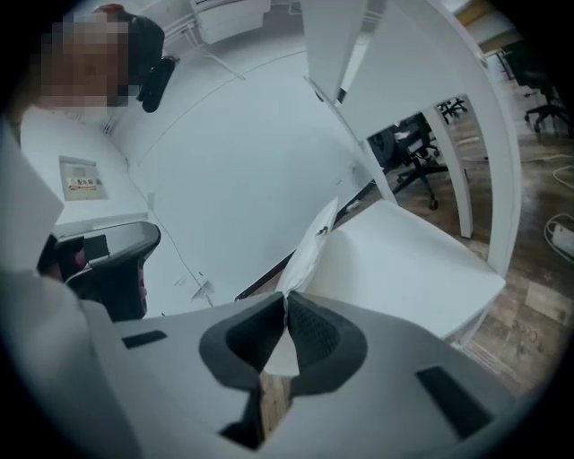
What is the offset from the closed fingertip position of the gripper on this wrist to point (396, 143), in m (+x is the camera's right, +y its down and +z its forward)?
(0.631, -0.539, 0.465)

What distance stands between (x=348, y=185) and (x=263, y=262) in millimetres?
1193

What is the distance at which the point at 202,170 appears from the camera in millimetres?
1126

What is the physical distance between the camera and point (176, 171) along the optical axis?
1.082 metres

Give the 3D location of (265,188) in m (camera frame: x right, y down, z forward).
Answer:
(-0.207, -0.379, 1.233)

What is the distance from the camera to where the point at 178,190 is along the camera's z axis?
3.668ft

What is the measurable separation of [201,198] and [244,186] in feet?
1.457

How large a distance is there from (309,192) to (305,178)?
13.8cm

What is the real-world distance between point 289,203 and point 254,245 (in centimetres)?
52.6

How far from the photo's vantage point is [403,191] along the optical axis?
0.911 m

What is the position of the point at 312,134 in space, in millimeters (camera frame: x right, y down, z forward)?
(257, -962, 1197)

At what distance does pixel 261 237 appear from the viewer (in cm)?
130.0

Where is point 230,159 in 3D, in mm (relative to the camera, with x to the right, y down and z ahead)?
(-540, -662, 1146)

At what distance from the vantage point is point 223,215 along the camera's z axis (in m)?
1.224

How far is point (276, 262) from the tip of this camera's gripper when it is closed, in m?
1.288

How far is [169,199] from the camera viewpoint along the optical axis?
111.8 cm

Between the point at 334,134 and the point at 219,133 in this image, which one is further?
the point at 334,134

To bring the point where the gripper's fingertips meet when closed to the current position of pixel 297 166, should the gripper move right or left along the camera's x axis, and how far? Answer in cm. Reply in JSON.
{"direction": "right", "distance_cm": 10.4}

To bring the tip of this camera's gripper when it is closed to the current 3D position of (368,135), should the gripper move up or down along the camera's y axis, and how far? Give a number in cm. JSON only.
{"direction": "up", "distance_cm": 25.1}

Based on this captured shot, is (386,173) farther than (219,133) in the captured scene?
Yes

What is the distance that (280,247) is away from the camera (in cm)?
133.9

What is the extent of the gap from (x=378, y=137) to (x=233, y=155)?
118.6 cm

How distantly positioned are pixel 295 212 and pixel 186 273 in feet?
3.957

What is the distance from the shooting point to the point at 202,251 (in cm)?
124.9
